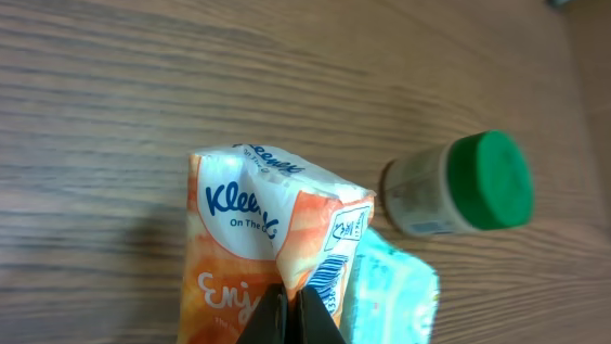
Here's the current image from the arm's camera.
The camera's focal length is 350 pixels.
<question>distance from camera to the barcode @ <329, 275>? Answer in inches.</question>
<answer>3.9 in</answer>
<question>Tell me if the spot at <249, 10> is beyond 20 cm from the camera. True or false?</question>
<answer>True</answer>
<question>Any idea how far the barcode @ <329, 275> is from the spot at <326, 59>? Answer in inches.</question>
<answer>8.6 in</answer>
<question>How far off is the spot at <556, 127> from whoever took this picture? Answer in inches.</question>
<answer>20.2 in</answer>
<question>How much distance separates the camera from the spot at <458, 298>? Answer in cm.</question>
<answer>30.9 cm</answer>
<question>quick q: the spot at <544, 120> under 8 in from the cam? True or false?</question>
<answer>False</answer>
